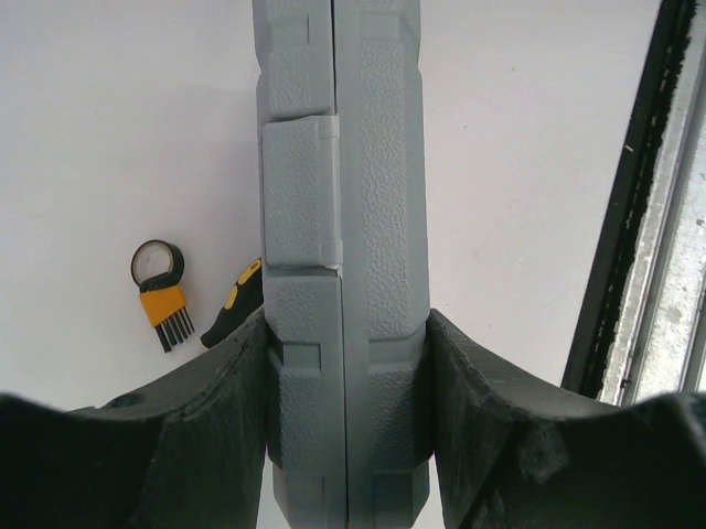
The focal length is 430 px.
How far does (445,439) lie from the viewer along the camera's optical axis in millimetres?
112

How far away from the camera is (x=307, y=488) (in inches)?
4.62

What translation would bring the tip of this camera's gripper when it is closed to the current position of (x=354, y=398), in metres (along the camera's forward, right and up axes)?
(-0.035, 0.002, -0.017)

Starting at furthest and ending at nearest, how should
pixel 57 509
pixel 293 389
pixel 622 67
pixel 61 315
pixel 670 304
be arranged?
pixel 61 315
pixel 622 67
pixel 670 304
pixel 293 389
pixel 57 509

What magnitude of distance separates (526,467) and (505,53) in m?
0.33

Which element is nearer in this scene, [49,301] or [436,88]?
[436,88]

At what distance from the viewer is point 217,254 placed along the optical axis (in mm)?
344

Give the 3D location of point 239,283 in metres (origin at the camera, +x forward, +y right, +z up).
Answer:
(0.309, -0.084, -0.013)

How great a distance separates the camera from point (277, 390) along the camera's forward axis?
4.65 inches

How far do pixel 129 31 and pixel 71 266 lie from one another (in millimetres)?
232

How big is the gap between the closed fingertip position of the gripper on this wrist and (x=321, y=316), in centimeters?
3.6

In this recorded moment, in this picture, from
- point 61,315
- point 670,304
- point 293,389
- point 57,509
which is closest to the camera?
point 57,509

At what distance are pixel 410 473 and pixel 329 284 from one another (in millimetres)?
56

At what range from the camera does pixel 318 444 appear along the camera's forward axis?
115 mm

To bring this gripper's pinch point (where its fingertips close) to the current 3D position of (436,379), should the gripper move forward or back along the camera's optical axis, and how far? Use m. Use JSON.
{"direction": "back", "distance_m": 0.028}

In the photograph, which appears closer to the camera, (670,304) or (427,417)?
(427,417)

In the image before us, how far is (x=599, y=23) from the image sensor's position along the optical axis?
0.30 m

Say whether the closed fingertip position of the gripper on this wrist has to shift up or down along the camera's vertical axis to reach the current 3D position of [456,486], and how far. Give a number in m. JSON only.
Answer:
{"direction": "down", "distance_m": 0.034}

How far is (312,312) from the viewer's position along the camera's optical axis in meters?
0.12

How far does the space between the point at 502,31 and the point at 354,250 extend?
0.29 meters

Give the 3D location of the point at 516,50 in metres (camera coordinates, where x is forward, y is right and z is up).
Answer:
(0.315, 0.119, 0.159)

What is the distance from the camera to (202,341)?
0.32m

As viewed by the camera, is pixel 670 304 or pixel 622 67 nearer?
pixel 670 304

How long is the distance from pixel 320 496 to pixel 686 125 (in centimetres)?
31.8

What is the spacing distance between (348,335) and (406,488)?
4.5cm

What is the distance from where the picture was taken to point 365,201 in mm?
114

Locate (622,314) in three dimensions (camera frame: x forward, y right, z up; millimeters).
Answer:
(268, 168, -31)
